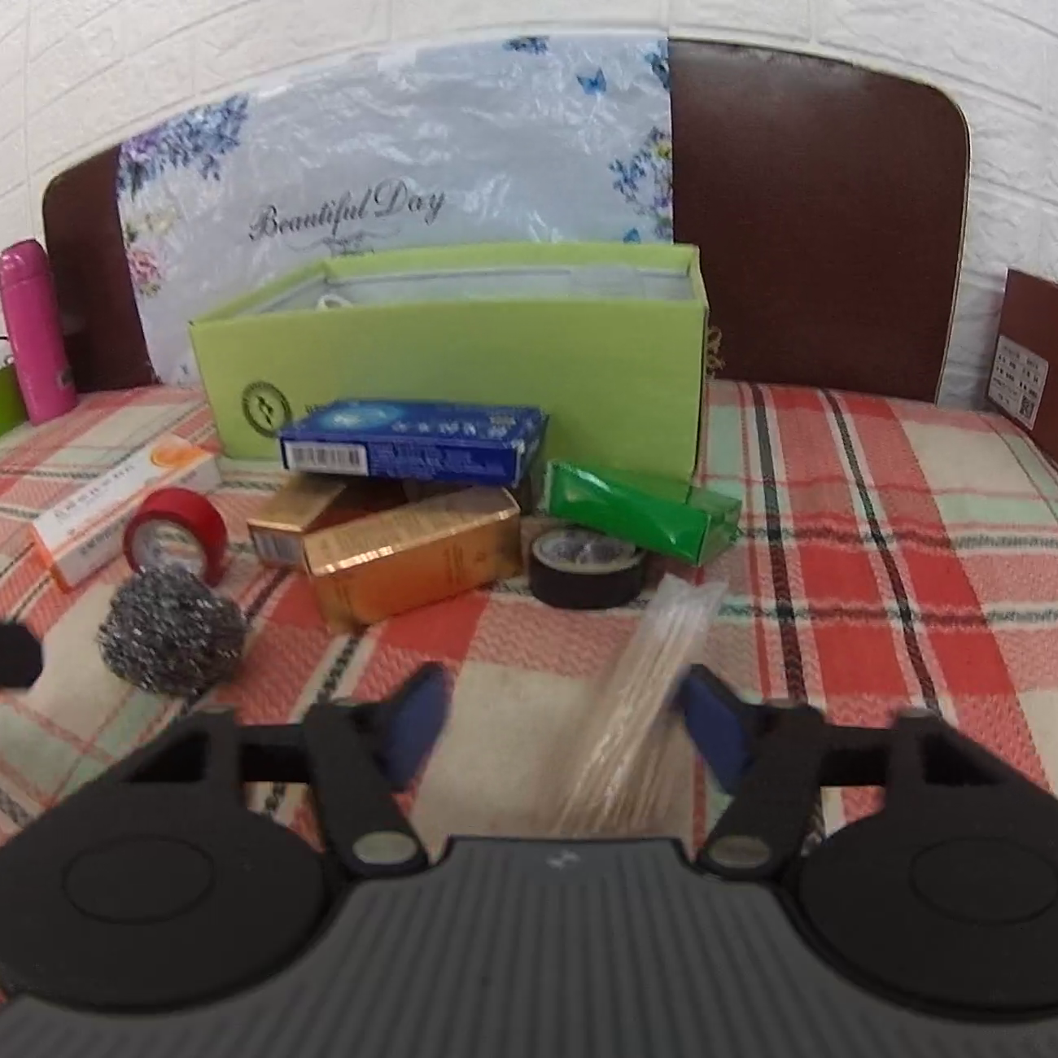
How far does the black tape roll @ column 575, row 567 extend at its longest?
about 4.2cm

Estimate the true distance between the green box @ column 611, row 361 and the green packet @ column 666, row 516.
about 8.2cm

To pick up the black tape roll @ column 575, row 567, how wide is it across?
about 3.0cm

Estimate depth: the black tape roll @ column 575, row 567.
about 21.6cm

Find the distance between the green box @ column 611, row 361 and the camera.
about 25.3cm

